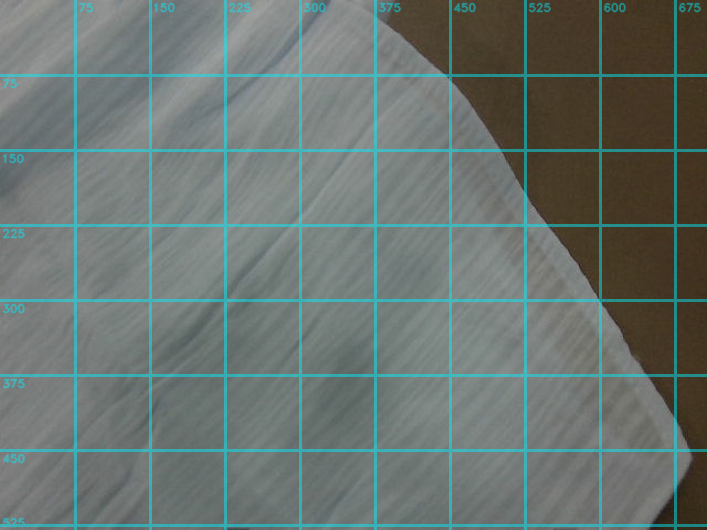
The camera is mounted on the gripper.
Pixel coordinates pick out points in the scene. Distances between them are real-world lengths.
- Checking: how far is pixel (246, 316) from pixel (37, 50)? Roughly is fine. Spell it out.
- Seven inches.
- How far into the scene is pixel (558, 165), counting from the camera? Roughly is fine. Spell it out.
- Seven inches.
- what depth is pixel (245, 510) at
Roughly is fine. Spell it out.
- Seven inches.
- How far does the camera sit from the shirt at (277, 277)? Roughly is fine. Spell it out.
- Seven inches.
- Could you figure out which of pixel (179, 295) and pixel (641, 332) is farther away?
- Pixel (179, 295).
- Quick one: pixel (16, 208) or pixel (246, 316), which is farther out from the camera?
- Pixel (16, 208).
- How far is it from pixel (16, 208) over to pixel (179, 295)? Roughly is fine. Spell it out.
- Four inches.
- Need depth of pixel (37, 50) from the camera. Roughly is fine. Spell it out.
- Nine inches.
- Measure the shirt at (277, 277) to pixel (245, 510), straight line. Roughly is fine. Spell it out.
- Three inches.
